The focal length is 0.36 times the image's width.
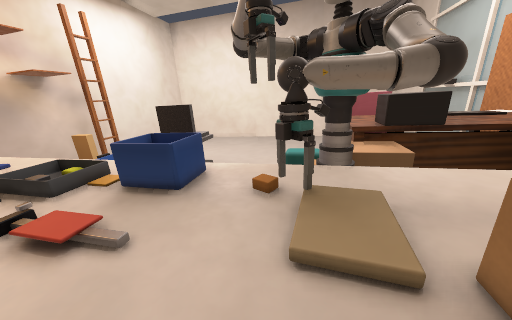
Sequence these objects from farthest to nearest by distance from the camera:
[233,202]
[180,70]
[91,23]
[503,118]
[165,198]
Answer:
[180,70] → [91,23] → [503,118] → [165,198] → [233,202]

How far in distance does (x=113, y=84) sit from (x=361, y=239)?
13.892 feet

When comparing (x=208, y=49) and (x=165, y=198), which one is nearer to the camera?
(x=165, y=198)

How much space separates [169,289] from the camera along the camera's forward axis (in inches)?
10.05

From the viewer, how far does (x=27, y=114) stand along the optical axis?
2.34 metres

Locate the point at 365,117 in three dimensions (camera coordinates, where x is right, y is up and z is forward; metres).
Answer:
(0.882, 0.342, 1.601)

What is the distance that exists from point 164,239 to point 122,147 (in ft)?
1.06

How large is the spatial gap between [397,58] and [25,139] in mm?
3544

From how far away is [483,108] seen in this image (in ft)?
5.76

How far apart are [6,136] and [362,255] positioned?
3472mm

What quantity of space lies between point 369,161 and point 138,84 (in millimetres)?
4279

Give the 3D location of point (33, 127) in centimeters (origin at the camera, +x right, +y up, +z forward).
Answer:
(-267.3, 39.1, 239.0)

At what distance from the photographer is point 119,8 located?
3.44m

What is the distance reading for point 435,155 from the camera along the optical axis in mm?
1193

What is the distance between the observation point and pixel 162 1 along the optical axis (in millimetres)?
3585

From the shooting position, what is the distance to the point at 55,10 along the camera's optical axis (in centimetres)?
257.3

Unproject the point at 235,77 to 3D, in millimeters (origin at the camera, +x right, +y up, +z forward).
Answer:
(-481, 1937, 4668)

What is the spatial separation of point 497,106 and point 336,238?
2352 mm

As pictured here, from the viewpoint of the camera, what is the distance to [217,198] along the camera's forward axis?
481 millimetres

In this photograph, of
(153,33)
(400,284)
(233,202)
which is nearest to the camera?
(400,284)

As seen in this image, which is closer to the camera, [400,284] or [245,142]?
[400,284]

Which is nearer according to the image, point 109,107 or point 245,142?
point 109,107

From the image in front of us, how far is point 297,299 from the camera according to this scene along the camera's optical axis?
0.23 meters
